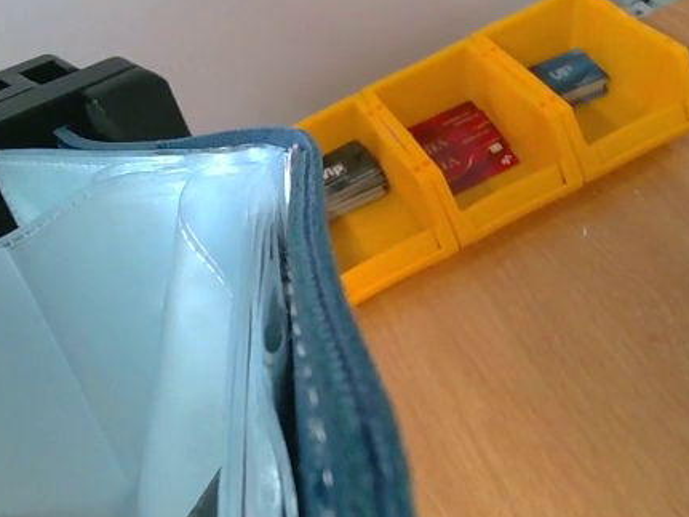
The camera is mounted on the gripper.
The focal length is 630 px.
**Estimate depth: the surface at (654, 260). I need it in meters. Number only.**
0.535

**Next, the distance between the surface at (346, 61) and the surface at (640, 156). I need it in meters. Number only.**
0.298

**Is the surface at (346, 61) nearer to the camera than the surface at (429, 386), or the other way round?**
surface at (429, 386)

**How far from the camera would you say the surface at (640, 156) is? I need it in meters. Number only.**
0.597

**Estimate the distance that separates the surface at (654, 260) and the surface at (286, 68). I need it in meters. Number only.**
0.382

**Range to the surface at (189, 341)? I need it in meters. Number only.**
0.125

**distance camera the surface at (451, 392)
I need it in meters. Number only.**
0.503

